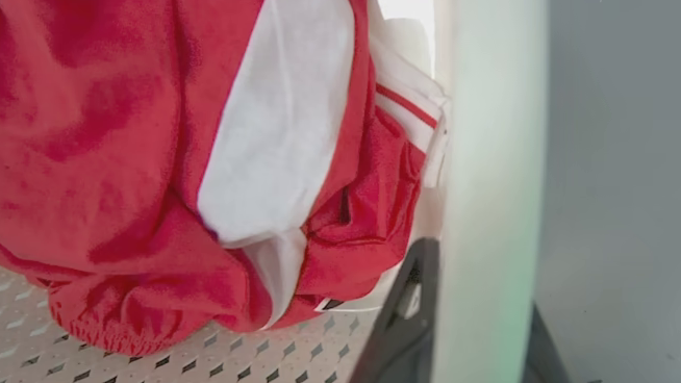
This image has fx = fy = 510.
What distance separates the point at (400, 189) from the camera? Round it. 24 centimeters.
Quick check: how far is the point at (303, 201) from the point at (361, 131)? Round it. Approximately 4 centimeters.
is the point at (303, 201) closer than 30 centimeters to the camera Yes
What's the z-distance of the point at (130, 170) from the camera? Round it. It's 23 centimeters away.
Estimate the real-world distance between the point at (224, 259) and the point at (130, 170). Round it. About 5 centimeters.
